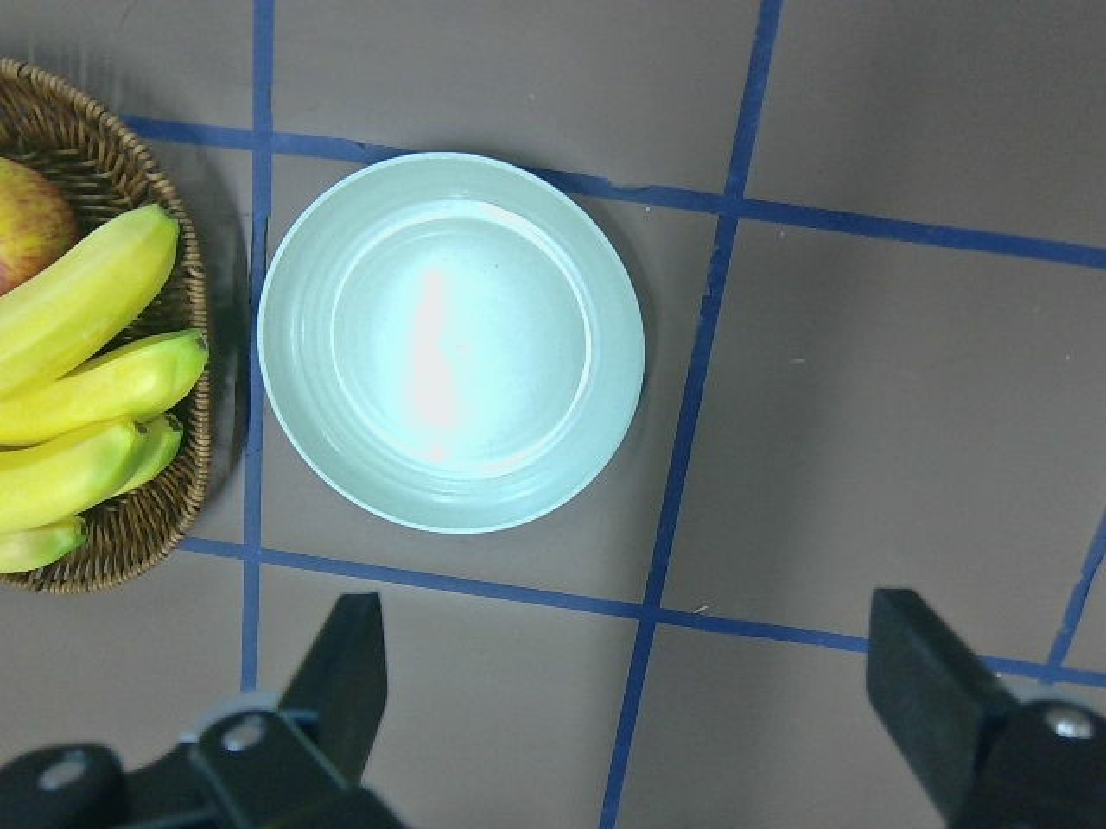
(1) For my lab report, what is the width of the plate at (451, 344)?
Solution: 19.5 centimetres
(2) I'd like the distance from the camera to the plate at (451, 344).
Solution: 42.5 centimetres
